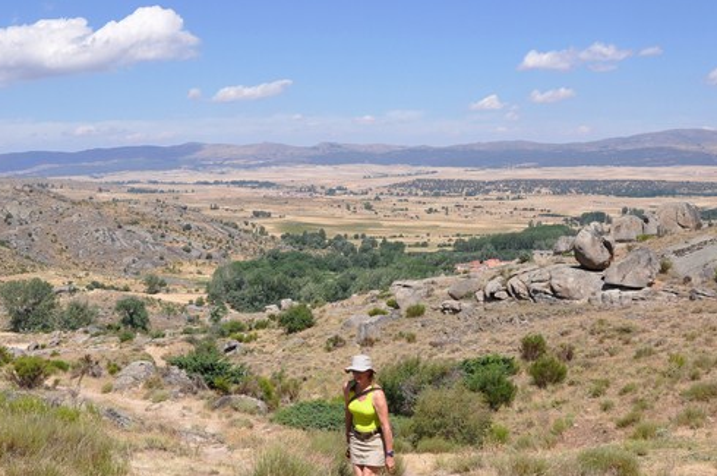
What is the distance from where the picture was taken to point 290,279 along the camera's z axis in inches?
3058

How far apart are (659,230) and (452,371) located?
75.6 feet

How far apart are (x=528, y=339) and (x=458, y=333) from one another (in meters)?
5.57

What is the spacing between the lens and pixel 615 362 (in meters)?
20.9

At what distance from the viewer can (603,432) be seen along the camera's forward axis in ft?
54.1

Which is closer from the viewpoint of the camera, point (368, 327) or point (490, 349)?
point (490, 349)

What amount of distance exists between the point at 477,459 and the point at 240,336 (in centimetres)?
2827

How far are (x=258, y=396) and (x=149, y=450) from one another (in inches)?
433

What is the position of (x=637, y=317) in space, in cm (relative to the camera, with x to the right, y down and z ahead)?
(980, 283, 2507)

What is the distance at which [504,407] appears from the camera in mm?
19500

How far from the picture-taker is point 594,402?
1858cm

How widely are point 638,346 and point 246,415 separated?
39.8 ft

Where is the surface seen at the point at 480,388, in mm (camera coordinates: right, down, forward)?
(3487, 4342, 20021)

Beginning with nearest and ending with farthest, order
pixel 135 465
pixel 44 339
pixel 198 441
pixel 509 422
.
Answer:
pixel 135 465 < pixel 198 441 < pixel 509 422 < pixel 44 339

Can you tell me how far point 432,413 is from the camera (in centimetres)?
1633

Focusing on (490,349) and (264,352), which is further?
(264,352)

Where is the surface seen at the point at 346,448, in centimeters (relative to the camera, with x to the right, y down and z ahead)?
(-18, 296, 964)

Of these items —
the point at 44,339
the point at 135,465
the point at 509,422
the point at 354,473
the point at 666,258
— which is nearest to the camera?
the point at 354,473

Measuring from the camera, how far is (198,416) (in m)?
20.3

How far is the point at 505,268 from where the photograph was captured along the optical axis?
120 ft

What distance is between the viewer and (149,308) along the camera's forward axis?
63518 mm

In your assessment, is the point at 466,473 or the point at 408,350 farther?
the point at 408,350

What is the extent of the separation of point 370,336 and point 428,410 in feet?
46.4
